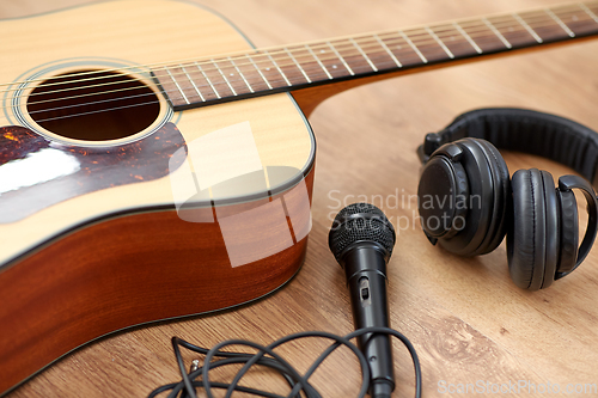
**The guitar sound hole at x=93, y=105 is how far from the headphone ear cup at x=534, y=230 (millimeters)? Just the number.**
367

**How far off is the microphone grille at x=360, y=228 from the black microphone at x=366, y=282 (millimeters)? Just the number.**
43

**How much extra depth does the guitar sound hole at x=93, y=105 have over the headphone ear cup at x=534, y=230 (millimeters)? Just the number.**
94

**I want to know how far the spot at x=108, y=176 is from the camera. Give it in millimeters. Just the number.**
570

